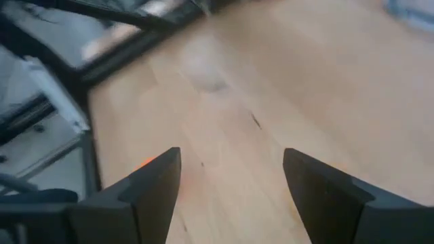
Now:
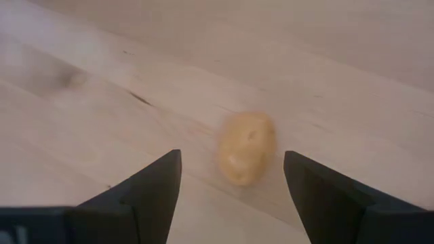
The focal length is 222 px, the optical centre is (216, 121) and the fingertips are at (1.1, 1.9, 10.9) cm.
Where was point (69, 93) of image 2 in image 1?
[213, 96]
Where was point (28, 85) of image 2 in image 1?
[196, 85]
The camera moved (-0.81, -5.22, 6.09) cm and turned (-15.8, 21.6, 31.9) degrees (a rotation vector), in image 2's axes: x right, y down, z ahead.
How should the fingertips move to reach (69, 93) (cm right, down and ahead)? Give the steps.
Match in image 1: (213, 96)
Lens distortion: small
Without the rotation = (213, 96) rotated by (15.8, -21.6, -31.9) degrees = (91, 60)
Parallax in y = 60 - 93 = -33 px
Pixels from centre = 60 - 121 = -61 px
Depth = (focal length * move down - pixels from centre * move ahead) / parallax = (222 * (-5.22) - (-61) * 6.09) / (-33) = (-1158.84 - (-371.49)) / (-33) = -787.35 / (-33) = 23.9 cm
Right of the camera: about -16.1 cm
Down from the camera: about -3.0 cm
From the fingertips = (right, down, depth) - fingertips = (-16.1, -3.0, 23.9) - (1.1, 1.9, 10.9) = (-17.2, -4.9, 13.0) cm
Would the fingertips close on that exact spot? no
